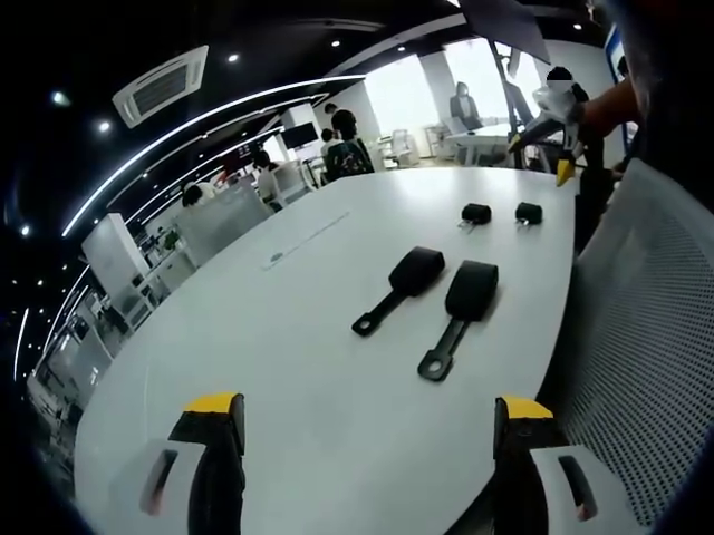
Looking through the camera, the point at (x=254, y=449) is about 0.19 metres away.
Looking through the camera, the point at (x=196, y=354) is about 0.36 metres away.
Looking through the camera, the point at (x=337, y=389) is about 0.24 metres away.
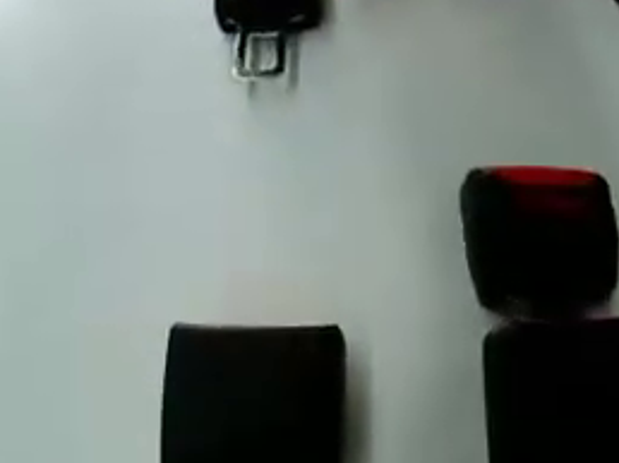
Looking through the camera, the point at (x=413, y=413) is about 0.15 metres away.
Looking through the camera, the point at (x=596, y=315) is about 0.16 metres away.
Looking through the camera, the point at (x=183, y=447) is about 0.13 metres away.
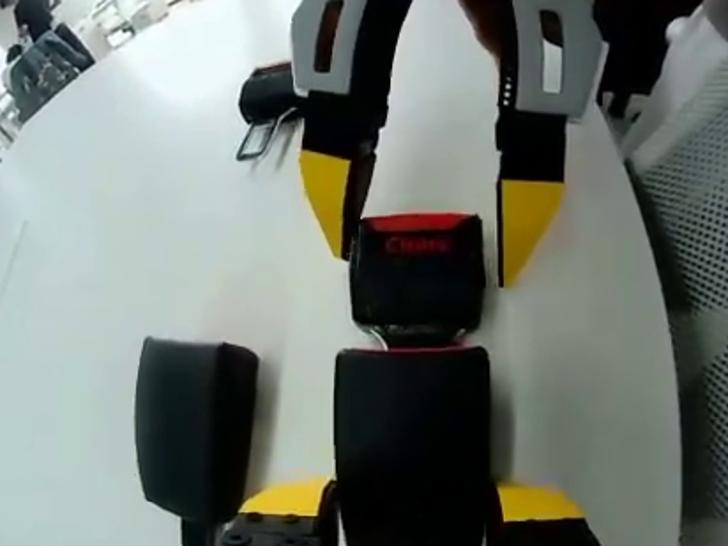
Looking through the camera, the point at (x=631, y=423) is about 0.11 metres away.
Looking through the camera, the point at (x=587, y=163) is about 0.16 metres away.
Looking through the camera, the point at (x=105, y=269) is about 0.21 metres away.
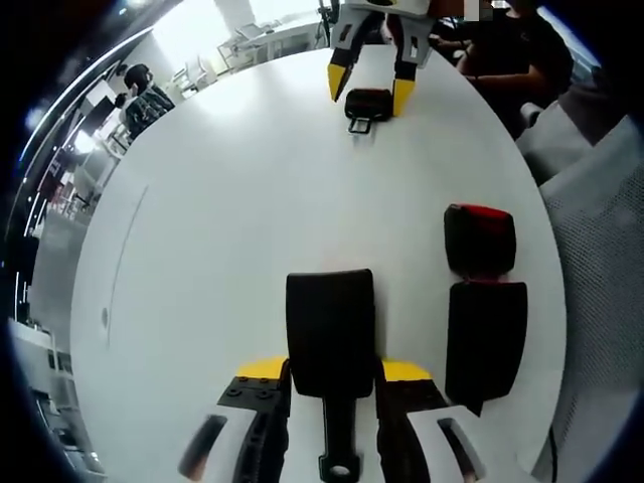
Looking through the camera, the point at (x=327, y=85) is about 0.24 metres away.
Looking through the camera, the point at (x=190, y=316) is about 0.16 metres away.
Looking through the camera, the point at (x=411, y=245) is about 0.15 metres away.
